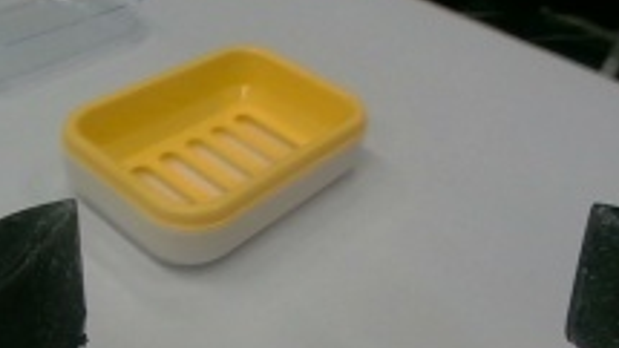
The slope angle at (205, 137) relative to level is 7 degrees.
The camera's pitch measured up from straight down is 52 degrees.
